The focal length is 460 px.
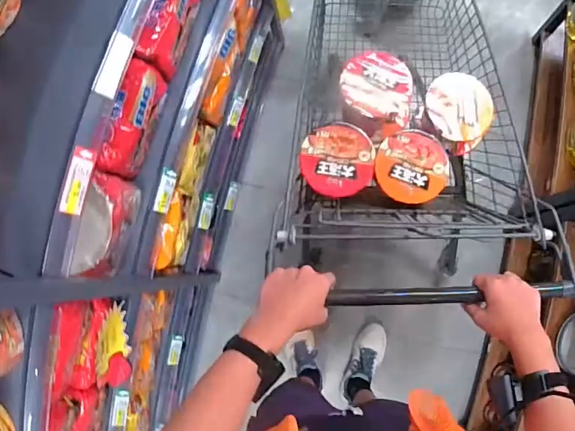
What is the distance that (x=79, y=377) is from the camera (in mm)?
750

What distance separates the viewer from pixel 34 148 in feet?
1.96

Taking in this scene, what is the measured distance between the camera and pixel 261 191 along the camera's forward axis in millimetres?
1649

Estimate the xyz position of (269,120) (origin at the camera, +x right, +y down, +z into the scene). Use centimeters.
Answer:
(-6.6, -33.6, 162.2)

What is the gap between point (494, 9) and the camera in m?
1.59

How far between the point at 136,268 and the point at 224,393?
46.4 cm

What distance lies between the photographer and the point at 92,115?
1.967 feet

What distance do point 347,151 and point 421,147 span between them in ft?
0.47

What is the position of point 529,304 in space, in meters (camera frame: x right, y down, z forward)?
(0.340, 0.129, 0.583)

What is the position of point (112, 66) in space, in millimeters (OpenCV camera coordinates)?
(-254, -210, 605)

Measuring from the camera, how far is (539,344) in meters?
0.53

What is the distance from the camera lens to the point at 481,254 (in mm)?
1505

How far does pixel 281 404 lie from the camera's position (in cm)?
91.0

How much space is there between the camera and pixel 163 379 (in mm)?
1174
